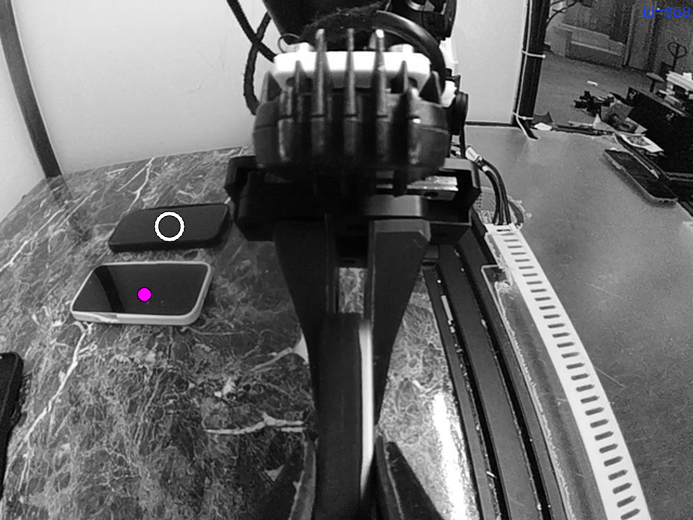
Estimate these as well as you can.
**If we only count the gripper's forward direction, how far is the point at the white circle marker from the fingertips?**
32.7 centimetres.

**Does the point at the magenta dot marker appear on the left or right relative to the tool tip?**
Left.

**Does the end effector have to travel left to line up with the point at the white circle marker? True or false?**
True.

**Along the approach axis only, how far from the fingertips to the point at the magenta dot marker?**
22.0 centimetres.

